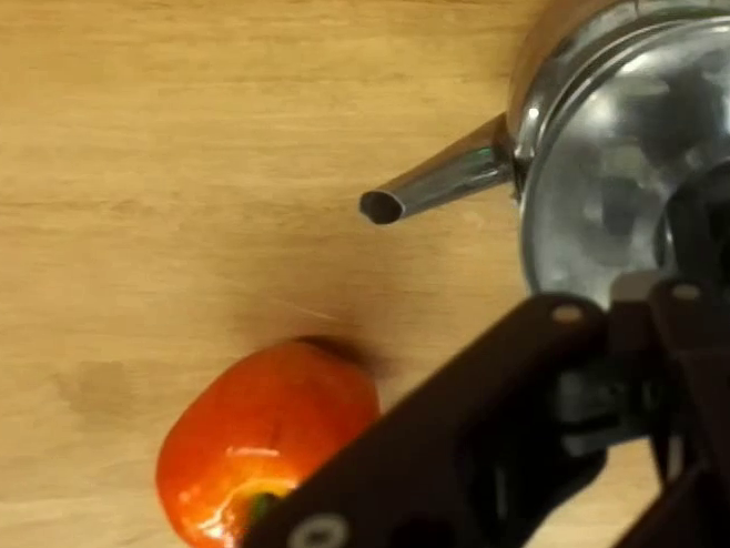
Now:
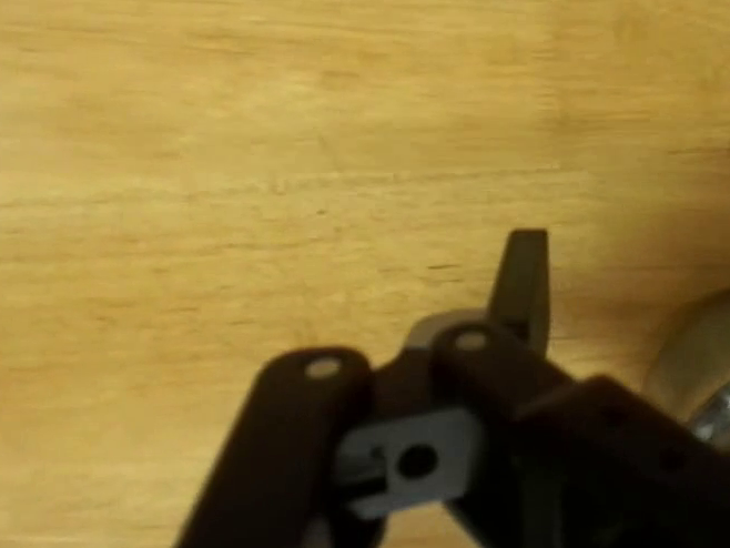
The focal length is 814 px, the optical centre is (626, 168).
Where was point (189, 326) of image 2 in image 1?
out of view
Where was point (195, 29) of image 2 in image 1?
out of view
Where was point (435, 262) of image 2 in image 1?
out of view
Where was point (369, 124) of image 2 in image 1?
out of view
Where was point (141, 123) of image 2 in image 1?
out of view
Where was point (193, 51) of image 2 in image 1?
out of view
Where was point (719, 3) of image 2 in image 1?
out of view
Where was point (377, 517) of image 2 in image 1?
on the gripper
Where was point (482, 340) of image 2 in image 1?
on the gripper
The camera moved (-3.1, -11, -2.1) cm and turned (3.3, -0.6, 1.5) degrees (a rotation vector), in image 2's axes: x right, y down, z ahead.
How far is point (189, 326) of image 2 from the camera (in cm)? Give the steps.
Same point in image 1: out of view, so can't triangulate
Estimated depth ~ 30.6 cm
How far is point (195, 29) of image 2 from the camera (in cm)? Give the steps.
Same point in image 1: out of view, so can't triangulate
Estimated depth ~ 26.7 cm
